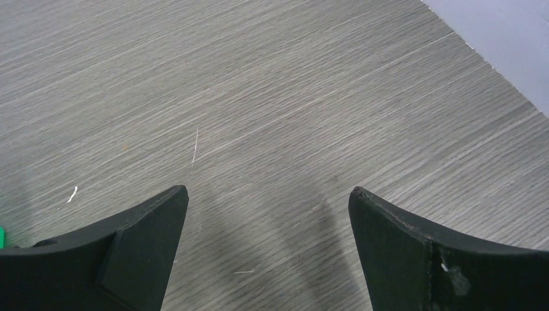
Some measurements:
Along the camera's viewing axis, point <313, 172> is one hundred ninety-six millimetres out.
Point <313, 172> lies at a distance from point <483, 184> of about one hundred fourteen millimetres.
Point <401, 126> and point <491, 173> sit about sixty-six millimetres from each other.
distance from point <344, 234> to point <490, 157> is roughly one hundred eighteen millimetres
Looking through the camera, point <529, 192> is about one hundred eighty-three millimetres away.
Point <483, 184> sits one hundred eighty-six millimetres from the camera.
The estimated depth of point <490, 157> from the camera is one hundred ninety-three millimetres.
